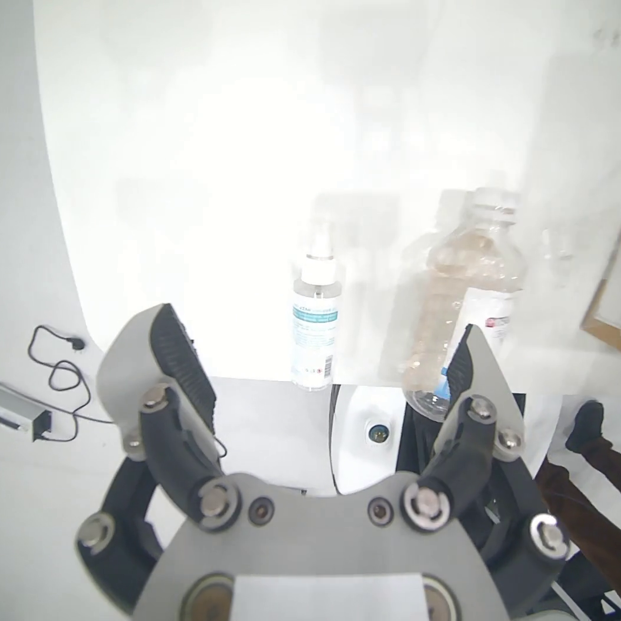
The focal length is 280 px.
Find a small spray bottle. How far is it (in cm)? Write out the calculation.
Pixel: (317, 291)
Opposite edges: (314, 390), (319, 222)
Span in the image = sqrt((319 - 314)^2 + (390 - 222)^2) = 168 px
Physical span: about 14.0 cm
Distance from the camera = focal length * physical span / span in the image = 280 * 14.0 / 168 = 23.3 cm
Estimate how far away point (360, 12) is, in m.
0.170
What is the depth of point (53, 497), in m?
1.214
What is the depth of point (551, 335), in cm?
27.1
